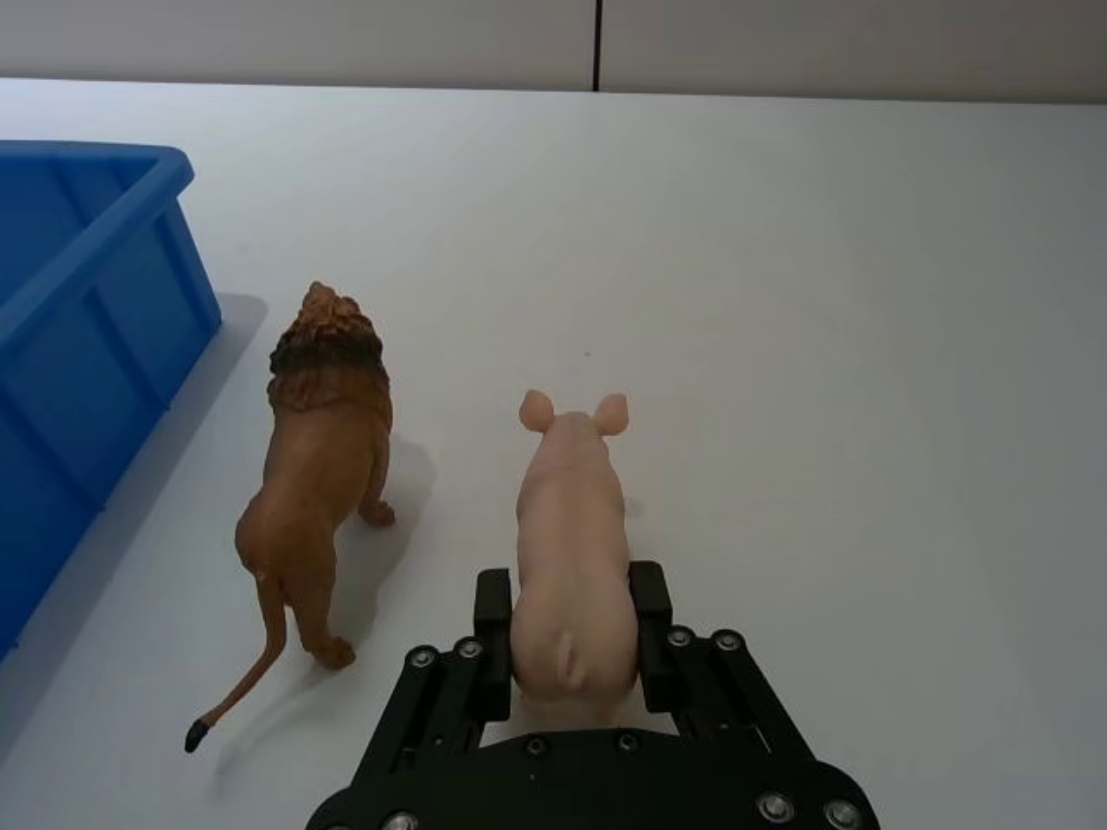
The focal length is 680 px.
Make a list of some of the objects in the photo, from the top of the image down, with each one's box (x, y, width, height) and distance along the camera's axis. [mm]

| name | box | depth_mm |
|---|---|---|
| blue plastic bin | [0, 142, 220, 515] | 220 |
| brown lion figurine | [185, 282, 209, 470] | 189 |

